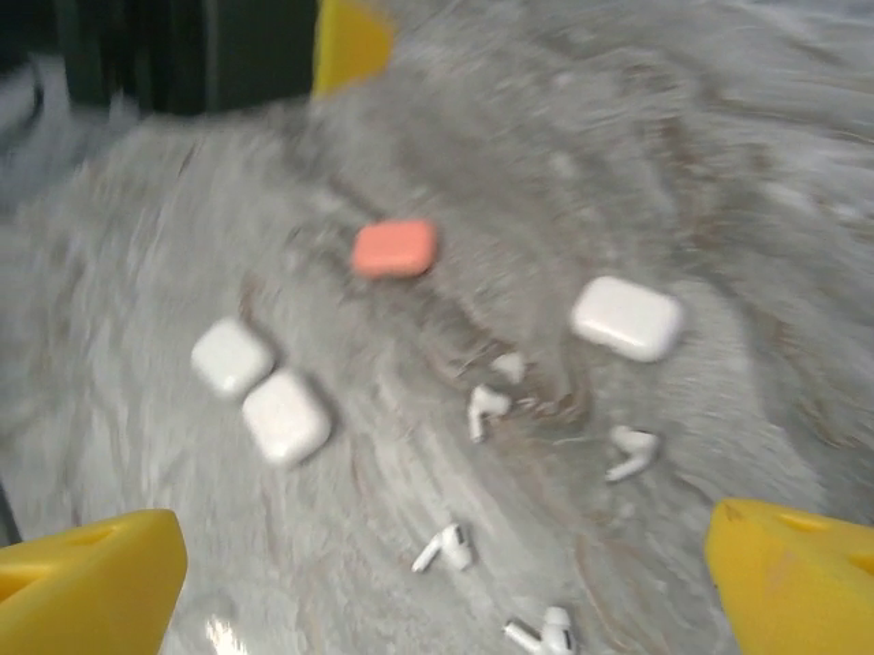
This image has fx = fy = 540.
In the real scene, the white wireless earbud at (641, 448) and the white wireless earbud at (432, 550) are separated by 12.0 cm, point to point.
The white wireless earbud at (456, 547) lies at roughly 26.7 cm from the camera.
